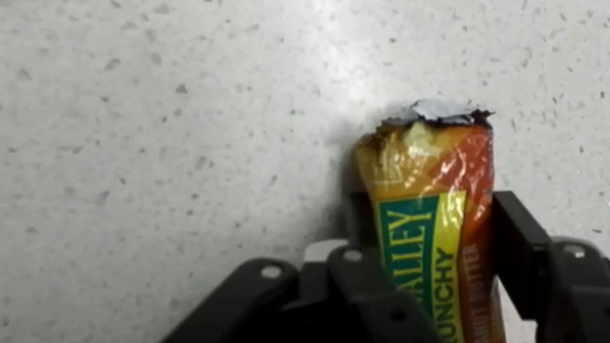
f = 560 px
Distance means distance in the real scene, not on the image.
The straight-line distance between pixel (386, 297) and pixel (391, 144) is 5.7 centimeters.
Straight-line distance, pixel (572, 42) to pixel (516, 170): 4.8 centimeters.
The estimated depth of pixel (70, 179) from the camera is 15.0 centimeters.
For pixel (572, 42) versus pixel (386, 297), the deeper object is pixel (572, 42).
